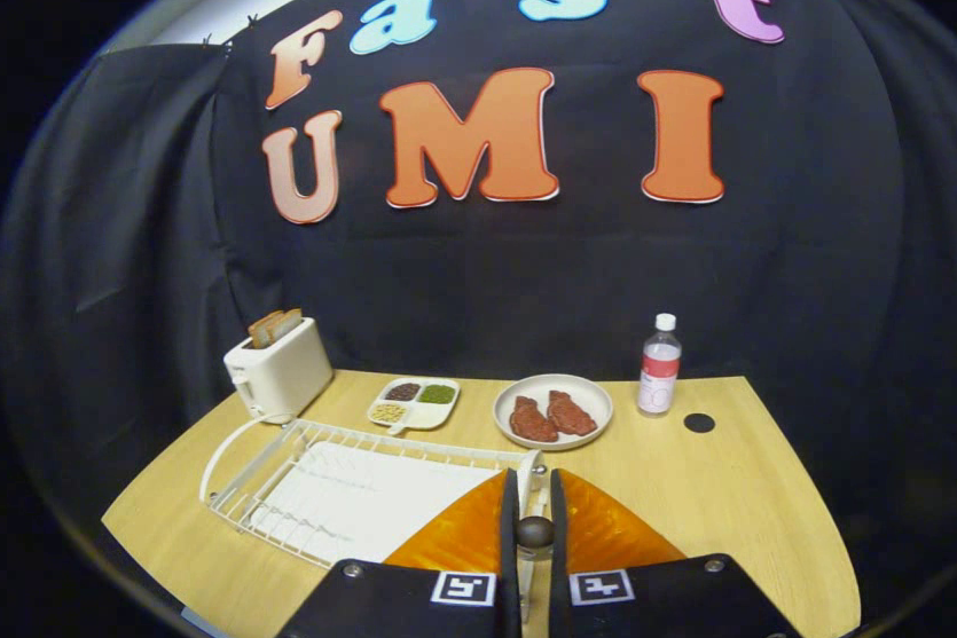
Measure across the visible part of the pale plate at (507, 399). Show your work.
Real size ≈ 18.9 cm
Edges: (494, 412), (612, 412)
Size in pixels = 612 − 494 = 118 px
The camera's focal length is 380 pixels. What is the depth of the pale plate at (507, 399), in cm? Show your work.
Distance from the camera = focal length × real size ÷ size in pixels = 380 × 18.9 ÷ 118 = 60.9 cm
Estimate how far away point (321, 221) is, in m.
0.729
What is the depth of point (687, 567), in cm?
6.3
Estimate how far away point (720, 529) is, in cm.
33.1
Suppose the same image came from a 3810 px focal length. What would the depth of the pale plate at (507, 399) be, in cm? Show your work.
Distance from the camera = focal length × real size ÷ size in pixels = 3810 × 18.9 ÷ 118 = 610.2 cm
